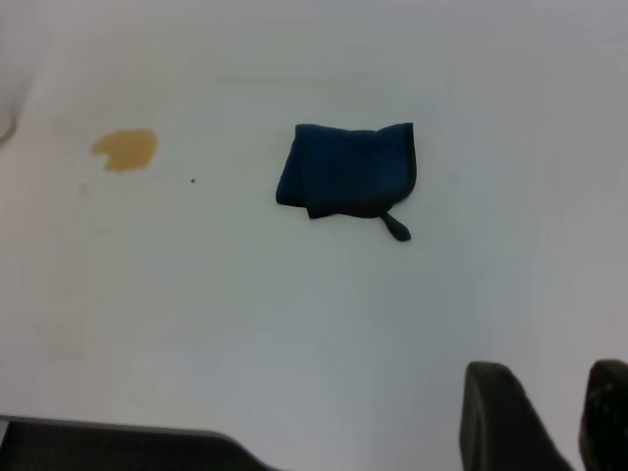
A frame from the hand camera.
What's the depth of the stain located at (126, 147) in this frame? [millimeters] About 640 millimeters
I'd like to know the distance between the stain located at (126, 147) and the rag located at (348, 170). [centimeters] About 24.3 centimeters
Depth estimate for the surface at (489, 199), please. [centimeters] About 57.3 centimeters
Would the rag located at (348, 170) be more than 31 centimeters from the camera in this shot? Yes
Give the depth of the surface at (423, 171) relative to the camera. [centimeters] About 59.8 centimeters
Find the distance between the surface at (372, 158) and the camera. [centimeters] About 58.5 centimeters
